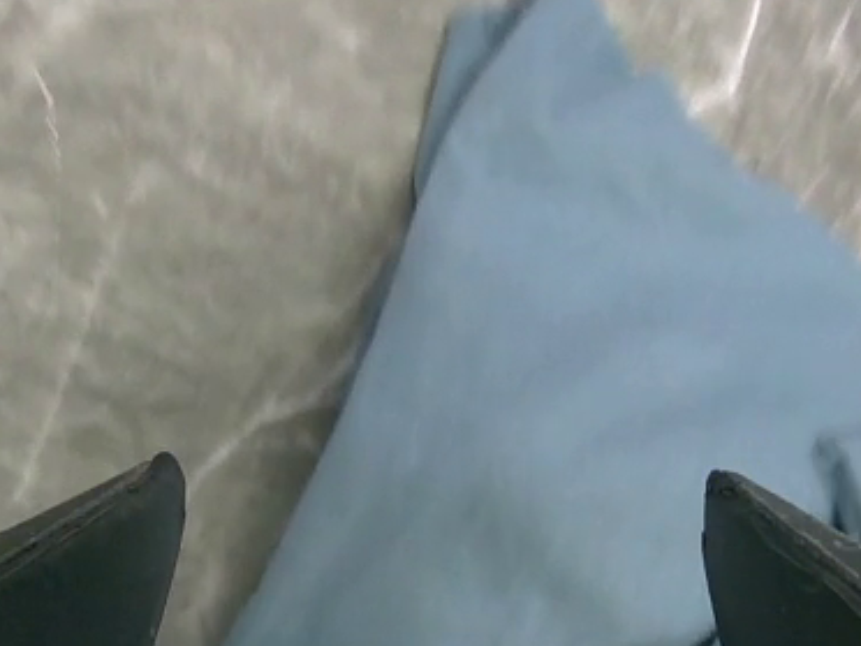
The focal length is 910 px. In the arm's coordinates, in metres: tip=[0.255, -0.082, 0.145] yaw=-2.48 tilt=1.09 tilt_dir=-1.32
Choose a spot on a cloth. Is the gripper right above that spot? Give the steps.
Cloth: pixel (471, 644)
Going straight down, the gripper lands at: (170, 461)
Gap right in the picture ≈ 0.088 m
Gap up in the picture ≈ -0.057 m
Picture right, in the arm's axes = (cos(yaw), sin(yaw)) = (cos(-2.48), sin(-2.48)) = (-0.789, -0.614)
Picture up, in the arm's axes = (-sin(yaw), cos(yaw)) = (0.614, -0.789)
Move = gap right * picture right + gap up * picture up = 0.088 * (-0.789, -0.614) + (-0.057) * (0.614, -0.789) = (-0.104, -0.009) m
New position = tip + move = (0.255, -0.082) + (-0.104, -0.009) = (0.151, -0.091) m
Length of the move = sqrt((-0.104)^2 + (-0.009)^2) = 0.104 m
Lined up (within 0.02 m)? 0.104 >= 0.02, so no
